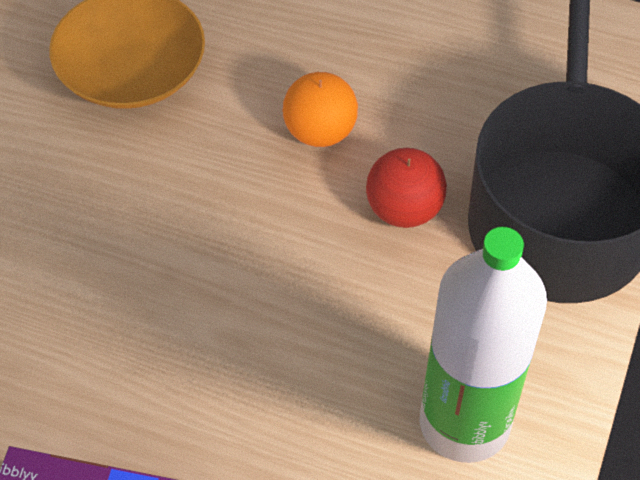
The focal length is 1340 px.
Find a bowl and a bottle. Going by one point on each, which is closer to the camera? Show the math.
Bowl: at (127, 50), depth ≈ 154.3 cm
Bottle: at (481, 349), depth ≈ 108.5 cm
Depths: 108.5 < 154.3
Answer: bottle
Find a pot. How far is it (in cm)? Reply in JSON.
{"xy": [564, 178], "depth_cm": 144.6}
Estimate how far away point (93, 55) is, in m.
1.54
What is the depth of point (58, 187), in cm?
144.1
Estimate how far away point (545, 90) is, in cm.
138.0
